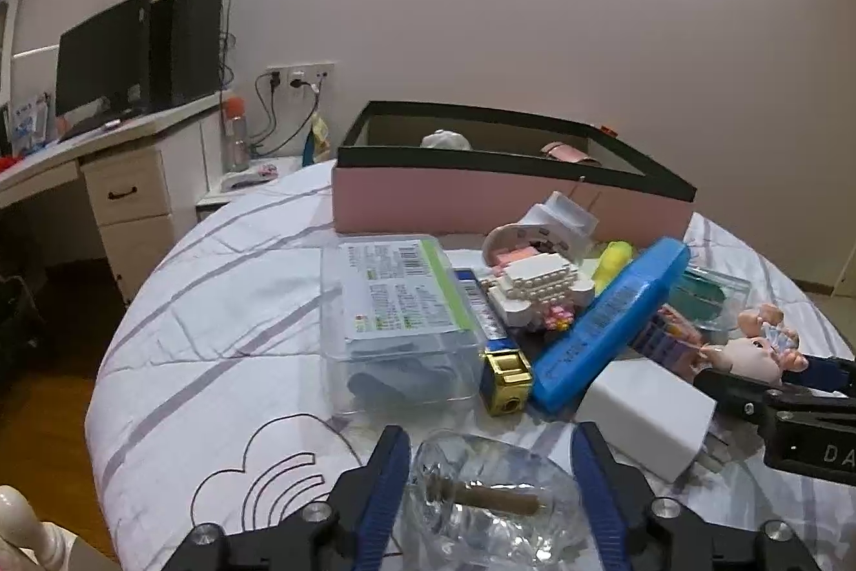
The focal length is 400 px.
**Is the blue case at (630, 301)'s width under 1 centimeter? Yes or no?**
No.

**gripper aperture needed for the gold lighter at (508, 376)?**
2.0 centimeters.

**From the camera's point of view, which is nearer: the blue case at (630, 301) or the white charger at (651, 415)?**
The white charger.

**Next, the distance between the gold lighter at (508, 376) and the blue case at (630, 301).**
6.2 centimeters.

